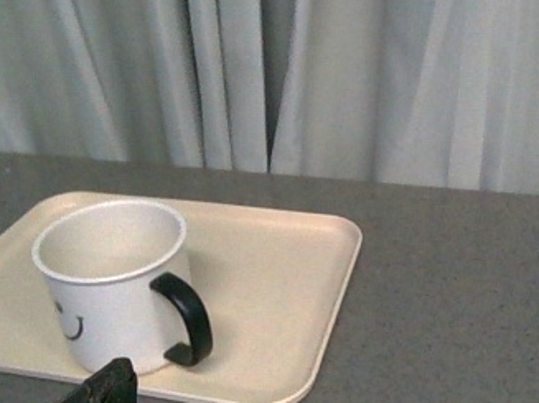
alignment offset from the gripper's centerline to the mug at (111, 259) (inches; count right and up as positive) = -7.0, -6.8
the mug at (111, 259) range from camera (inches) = 17.8
